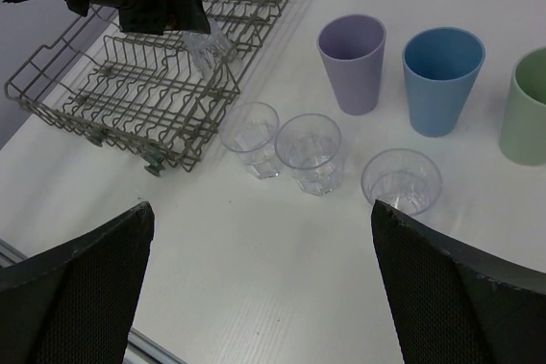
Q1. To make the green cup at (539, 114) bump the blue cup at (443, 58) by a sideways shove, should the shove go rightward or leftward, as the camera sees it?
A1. leftward

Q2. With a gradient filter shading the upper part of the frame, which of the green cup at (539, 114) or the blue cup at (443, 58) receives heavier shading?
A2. the blue cup

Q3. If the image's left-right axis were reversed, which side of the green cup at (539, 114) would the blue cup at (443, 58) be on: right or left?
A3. right

